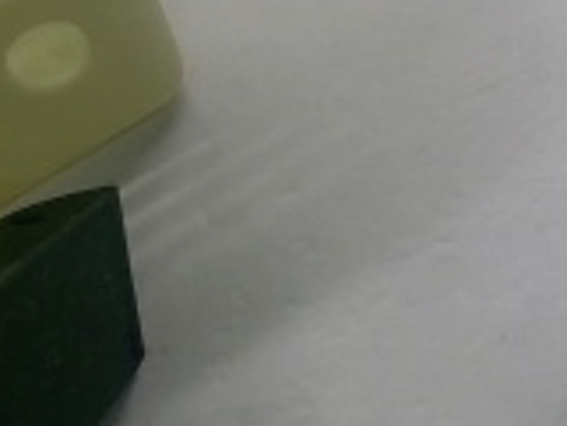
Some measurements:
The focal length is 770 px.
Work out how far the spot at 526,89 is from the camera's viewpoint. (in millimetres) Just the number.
109

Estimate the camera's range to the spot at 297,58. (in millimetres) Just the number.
118

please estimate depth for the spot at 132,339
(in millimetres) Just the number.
98

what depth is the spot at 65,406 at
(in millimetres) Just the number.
80

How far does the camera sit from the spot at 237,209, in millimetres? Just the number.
108

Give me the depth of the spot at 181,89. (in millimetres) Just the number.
118

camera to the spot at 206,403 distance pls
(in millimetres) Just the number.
97

